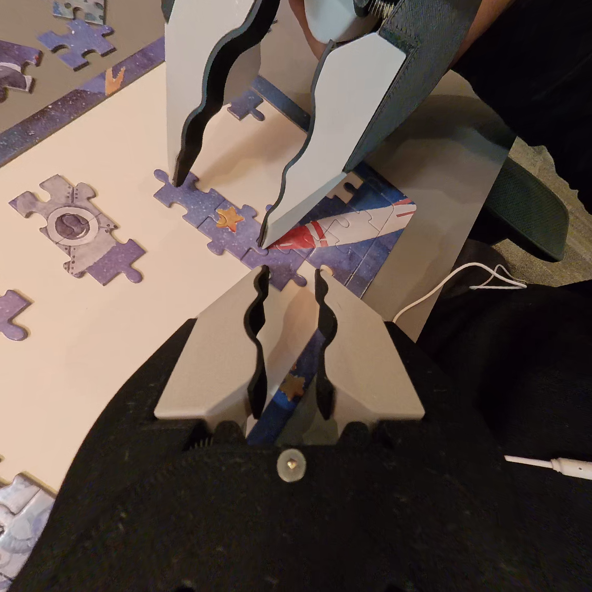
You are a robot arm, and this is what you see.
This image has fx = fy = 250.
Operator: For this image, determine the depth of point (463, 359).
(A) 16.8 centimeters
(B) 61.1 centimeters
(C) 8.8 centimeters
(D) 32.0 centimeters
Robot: (A) 16.8 centimeters
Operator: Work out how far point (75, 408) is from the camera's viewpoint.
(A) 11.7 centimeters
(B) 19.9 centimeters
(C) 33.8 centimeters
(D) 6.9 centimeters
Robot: (A) 11.7 centimeters
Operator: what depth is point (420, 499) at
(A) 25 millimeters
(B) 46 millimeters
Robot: (B) 46 millimeters
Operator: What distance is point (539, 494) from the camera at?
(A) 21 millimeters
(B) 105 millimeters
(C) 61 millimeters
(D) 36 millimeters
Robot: (B) 105 millimeters
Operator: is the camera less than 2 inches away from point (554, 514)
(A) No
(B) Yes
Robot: (A) No
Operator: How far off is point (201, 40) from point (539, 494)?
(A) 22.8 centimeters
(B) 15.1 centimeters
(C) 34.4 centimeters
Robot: (A) 22.8 centimeters
